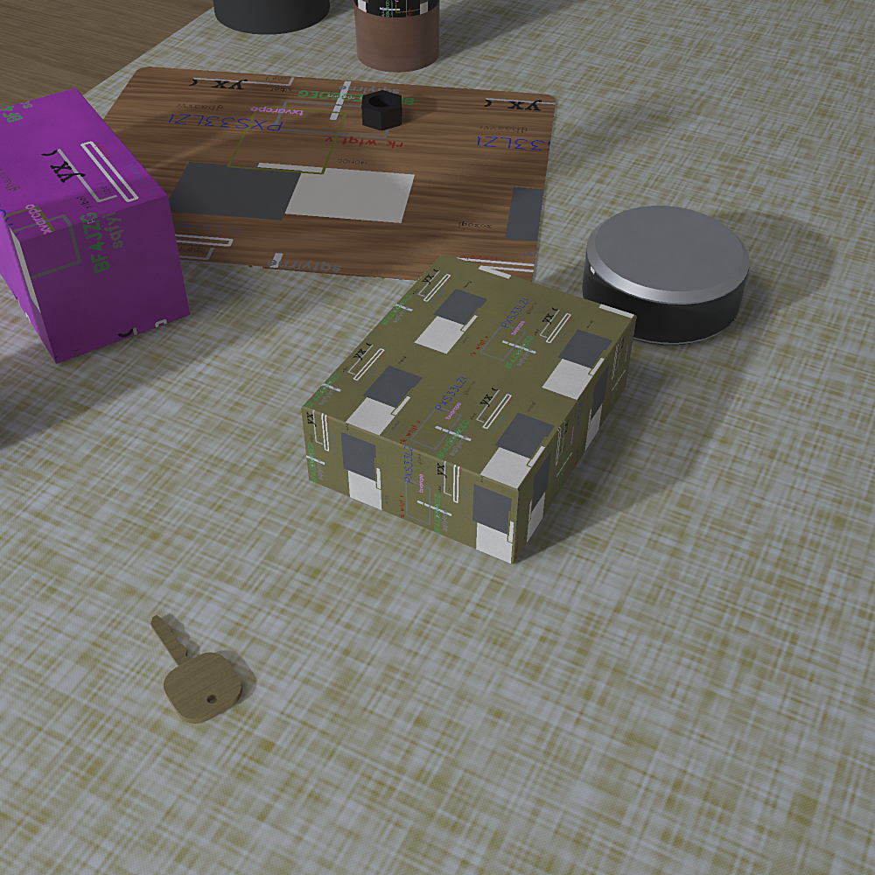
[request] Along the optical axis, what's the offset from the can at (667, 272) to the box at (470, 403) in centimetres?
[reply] About -8.8 cm.
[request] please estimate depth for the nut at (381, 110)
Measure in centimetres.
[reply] About 74.9 cm.
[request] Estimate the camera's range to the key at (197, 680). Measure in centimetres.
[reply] About 45.5 cm.
